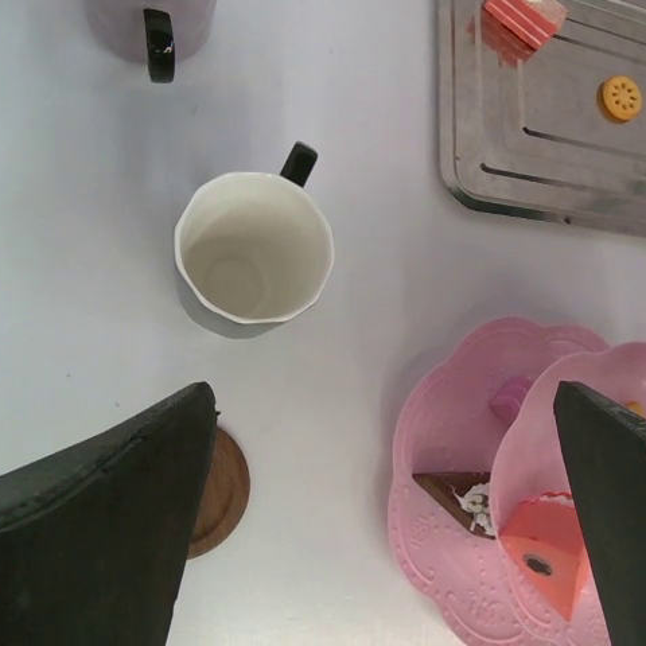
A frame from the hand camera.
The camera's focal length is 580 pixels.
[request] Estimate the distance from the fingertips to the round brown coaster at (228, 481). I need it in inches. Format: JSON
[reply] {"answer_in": 10.7}
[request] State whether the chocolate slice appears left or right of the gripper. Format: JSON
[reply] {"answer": "right"}
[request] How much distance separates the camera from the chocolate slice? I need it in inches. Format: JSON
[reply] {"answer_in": 16.7}
